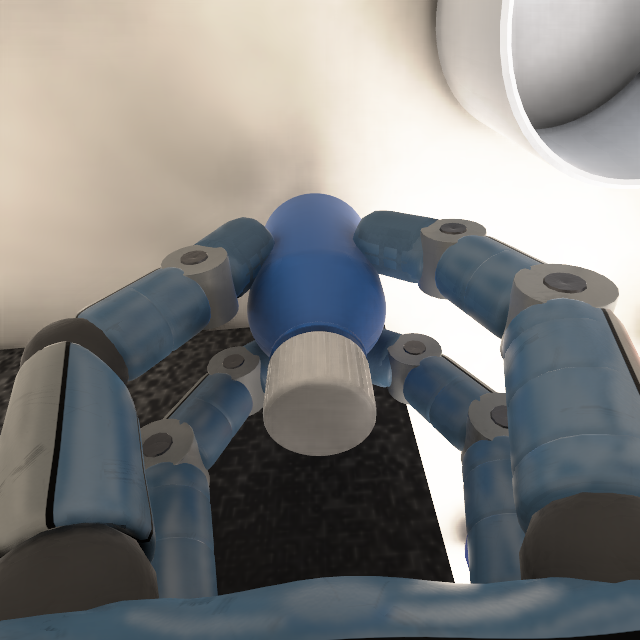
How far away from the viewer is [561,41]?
146mm

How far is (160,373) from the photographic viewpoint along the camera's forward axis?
0.196 meters

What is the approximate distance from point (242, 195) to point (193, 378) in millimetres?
86

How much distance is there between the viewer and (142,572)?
4.6 cm

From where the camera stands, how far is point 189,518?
0.283 ft

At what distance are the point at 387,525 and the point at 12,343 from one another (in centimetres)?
21.7

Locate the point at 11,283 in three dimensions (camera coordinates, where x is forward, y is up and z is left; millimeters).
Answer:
(204, 18, 152)

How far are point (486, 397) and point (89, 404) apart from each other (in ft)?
0.290

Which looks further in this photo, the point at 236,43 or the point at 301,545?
the point at 236,43

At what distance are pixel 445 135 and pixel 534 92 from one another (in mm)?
34

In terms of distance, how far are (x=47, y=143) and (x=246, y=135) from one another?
0.081 m

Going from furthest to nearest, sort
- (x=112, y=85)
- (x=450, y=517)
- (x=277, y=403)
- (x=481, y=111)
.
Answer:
(x=450, y=517), (x=112, y=85), (x=481, y=111), (x=277, y=403)

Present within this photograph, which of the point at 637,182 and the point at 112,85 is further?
the point at 112,85

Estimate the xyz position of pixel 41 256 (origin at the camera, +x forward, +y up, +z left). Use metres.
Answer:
(0.196, 0.030, 0.132)

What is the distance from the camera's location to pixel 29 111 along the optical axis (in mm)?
162

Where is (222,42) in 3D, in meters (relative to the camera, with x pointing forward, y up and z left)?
(0.151, 0.101, 0.036)

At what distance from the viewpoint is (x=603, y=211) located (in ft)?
0.624

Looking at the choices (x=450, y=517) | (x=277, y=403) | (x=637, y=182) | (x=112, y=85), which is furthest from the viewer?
(x=450, y=517)

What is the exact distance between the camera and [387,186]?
0.596ft

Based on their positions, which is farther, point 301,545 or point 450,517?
point 450,517

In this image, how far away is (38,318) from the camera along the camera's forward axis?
215 millimetres

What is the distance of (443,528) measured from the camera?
1.100ft

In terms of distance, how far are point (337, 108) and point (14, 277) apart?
17.2 cm
